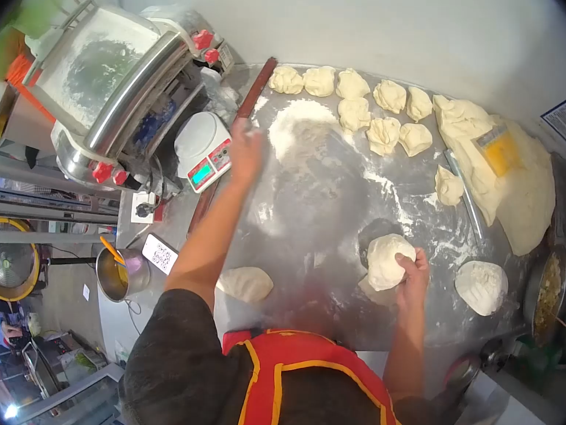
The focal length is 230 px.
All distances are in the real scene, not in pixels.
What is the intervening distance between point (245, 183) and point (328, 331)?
408 millimetres

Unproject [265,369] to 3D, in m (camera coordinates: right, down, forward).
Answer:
(-0.021, 0.175, 0.207)

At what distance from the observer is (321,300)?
20.33 inches

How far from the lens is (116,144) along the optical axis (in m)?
0.319

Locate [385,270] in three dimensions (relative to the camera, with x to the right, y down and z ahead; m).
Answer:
(0.191, 0.108, 0.379)

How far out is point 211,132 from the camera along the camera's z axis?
1.738 feet

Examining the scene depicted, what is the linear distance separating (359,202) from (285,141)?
9.23 inches

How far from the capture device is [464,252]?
48.6 cm

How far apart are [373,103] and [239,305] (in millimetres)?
644

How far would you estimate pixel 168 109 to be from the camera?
461 millimetres

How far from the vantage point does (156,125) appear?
474 mm

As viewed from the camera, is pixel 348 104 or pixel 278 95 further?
pixel 278 95

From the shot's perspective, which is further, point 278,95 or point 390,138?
point 278,95

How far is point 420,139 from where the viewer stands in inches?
18.73

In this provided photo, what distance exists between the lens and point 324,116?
1.779 ft

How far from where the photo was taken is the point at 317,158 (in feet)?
1.774

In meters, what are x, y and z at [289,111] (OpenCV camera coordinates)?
(0.015, -0.268, 0.556)

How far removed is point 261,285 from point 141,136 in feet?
1.541

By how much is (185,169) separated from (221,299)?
350mm

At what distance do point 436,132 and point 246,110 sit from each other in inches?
21.51
